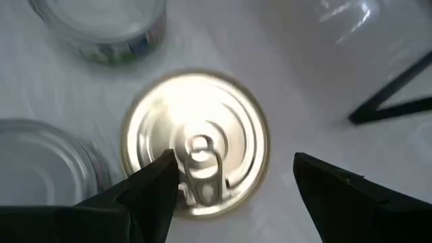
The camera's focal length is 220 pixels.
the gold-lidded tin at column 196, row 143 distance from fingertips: 3 centimetres
